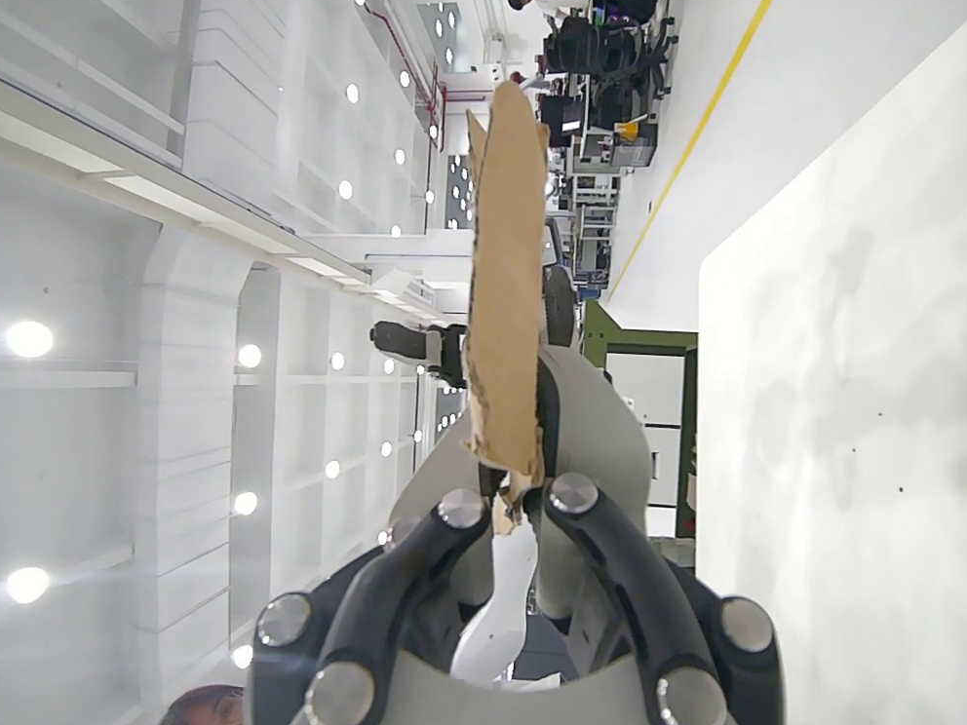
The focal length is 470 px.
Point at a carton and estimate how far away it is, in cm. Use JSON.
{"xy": [505, 272], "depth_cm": 10.2}
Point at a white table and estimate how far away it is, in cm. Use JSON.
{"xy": [950, 469], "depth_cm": 24.8}
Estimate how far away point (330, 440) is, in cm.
576.1
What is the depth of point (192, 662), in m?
3.883
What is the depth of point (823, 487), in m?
0.374
